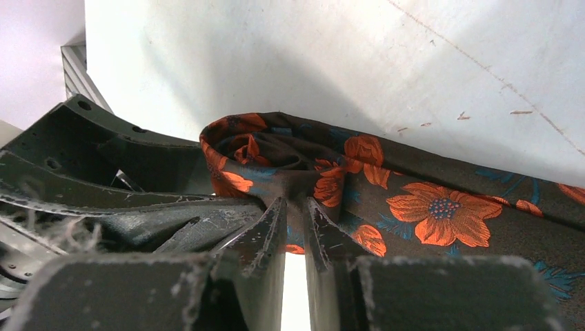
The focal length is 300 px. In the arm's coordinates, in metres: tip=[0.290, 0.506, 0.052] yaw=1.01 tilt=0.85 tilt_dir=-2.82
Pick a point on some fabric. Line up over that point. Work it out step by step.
Fabric: at (419, 203)
Spot straight below the gripper: (293, 201)
Offset right in the image ≈ 0.051 m
Offset up in the image ≈ 0.004 m
Image right, in the arm's axes = (cos(yaw), sin(yaw)) = (cos(1.01), sin(1.01)) = (0.532, 0.847)
Image up, in the arm's axes = (-sin(yaw), cos(yaw)) = (-0.847, 0.532)
Move = offset right * image right + offset up * image up = 0.051 * (0.532, 0.847) + 0.004 * (-0.847, 0.532) = (0.024, 0.045) m
New position = tip + move = (0.290, 0.506) + (0.024, 0.045) = (0.314, 0.551) m
Length of the move = sqrt(0.024^2 + 0.045^2) = 0.051 m
Lined up before moving (within 0.02 m)? 0.051 >= 0.02, so no
